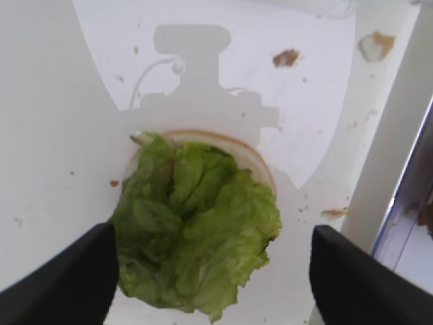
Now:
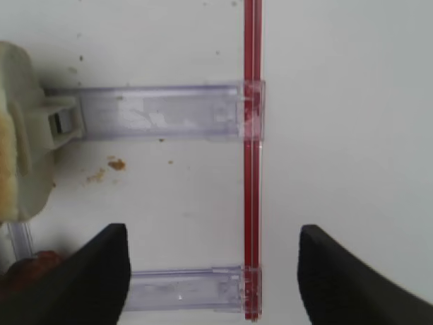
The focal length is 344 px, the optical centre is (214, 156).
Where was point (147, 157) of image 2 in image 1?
out of view
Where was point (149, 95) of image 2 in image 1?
out of view
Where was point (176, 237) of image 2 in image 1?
out of view
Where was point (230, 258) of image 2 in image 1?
out of view
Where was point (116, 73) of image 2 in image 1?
out of view
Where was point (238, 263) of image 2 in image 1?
out of view
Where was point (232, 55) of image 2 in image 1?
out of view
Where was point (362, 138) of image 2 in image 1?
out of view
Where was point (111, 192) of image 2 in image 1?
out of view
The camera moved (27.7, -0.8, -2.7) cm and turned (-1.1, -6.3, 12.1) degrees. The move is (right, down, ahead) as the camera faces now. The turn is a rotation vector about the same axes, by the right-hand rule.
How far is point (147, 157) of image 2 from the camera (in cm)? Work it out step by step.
Same point in image 1: out of view, so can't triangulate
Depth ≈ 22.8 cm
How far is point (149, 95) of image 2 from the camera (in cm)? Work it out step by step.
Same point in image 1: out of view, so can't triangulate
Depth ≈ 21.6 cm
